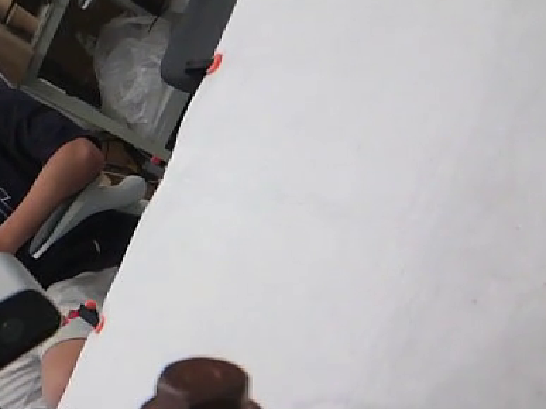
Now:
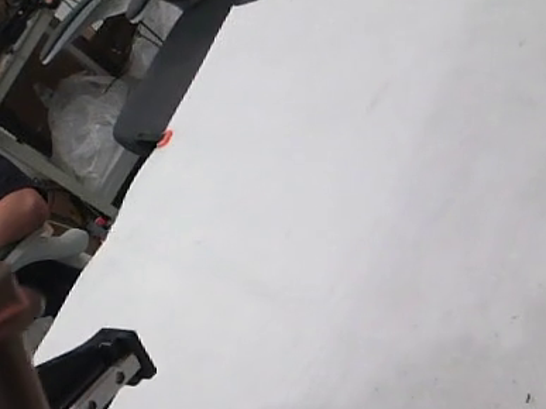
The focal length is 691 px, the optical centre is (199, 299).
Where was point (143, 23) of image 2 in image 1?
out of view
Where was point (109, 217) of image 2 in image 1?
[164, 161]
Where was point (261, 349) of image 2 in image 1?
[339, 274]
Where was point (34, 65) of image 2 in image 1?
[74, 12]
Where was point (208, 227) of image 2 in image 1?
[269, 152]
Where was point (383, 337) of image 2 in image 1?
[477, 247]
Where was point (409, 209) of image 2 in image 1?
[498, 100]
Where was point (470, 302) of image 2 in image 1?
out of view
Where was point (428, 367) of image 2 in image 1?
[533, 274]
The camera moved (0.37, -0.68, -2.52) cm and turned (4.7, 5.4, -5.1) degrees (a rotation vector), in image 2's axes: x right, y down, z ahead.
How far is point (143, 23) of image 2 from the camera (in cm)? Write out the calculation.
Match in image 1: out of view, so can't triangulate
Depth by eye ≈ 241.6 cm
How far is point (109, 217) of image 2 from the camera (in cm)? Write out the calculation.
Match in image 1: (164, 161)
Lens distortion: small
Without the rotation = (164, 161) rotated by (-4.7, -5.4, 5.1) degrees = (109, 213)
Disparity in y = 213 - 217 = -4 px, too small to triangulate
Depth by eye ≈ 252.5 cm
